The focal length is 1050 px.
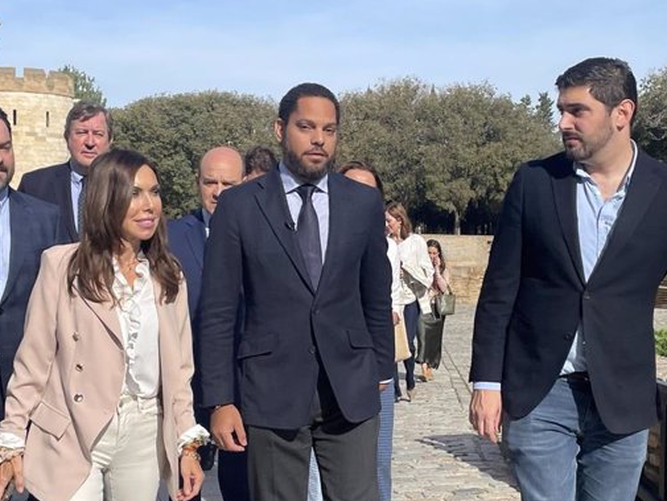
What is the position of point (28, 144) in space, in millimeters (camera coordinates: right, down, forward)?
(-16276, -5634, 56157)

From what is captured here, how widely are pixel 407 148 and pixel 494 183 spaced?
14.7ft

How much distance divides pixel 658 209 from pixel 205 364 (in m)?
1.68

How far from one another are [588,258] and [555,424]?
0.60 meters

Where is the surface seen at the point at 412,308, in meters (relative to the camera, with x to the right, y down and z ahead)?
(0.85, 0.62, 11.26)

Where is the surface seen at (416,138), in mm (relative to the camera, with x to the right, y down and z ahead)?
(4043, -5453, 51423)

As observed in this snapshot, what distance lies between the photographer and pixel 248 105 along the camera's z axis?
214 feet

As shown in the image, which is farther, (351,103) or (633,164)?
(351,103)

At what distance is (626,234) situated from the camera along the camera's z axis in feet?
11.9

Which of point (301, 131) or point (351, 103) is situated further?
point (351, 103)

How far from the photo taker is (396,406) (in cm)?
1132

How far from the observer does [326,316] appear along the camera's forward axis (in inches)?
149

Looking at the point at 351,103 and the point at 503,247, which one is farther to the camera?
the point at 351,103

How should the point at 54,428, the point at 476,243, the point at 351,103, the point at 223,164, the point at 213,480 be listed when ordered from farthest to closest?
the point at 351,103 > the point at 476,243 > the point at 213,480 > the point at 223,164 > the point at 54,428

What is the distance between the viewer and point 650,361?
372cm

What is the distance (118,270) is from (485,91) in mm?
49792

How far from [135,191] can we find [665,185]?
184cm

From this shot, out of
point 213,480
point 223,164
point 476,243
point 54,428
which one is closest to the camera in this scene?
point 54,428

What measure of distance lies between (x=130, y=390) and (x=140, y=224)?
58 centimetres

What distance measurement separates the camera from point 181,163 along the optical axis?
6223 cm

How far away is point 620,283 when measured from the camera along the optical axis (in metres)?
3.64

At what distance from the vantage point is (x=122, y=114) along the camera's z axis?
212 ft

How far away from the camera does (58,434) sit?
11.5ft
